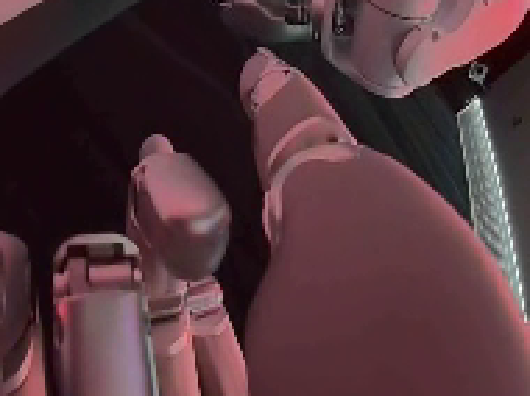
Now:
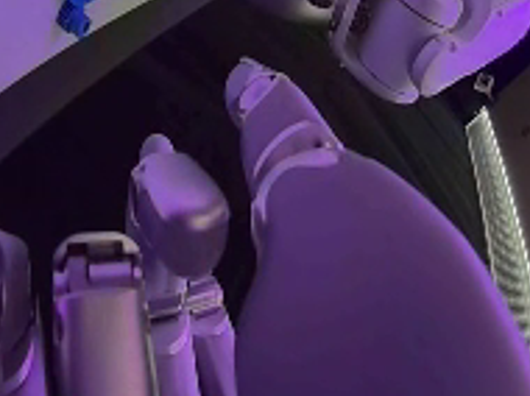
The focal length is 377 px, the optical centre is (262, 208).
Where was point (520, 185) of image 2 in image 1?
[509, 175]
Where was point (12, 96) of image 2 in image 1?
[5, 36]
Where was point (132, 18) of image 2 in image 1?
out of view
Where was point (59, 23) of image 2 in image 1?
out of view
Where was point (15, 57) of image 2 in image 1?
out of view
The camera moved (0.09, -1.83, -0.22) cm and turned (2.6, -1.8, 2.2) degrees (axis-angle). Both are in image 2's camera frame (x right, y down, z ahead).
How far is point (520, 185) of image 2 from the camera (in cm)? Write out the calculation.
In image 1: (509, 175)
Lens distortion: too large to triangulate
Depth by eye ≈ 193.9 cm
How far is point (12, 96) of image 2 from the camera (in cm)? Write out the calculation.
In image 1: (5, 36)
Lens distortion: too large to triangulate
Depth by eye ≈ 26.8 cm
